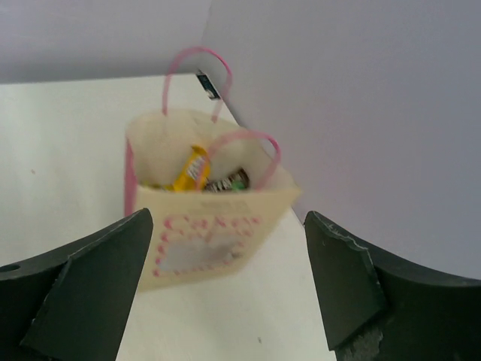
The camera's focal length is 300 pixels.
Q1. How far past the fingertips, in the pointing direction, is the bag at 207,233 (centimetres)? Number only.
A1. 11.8

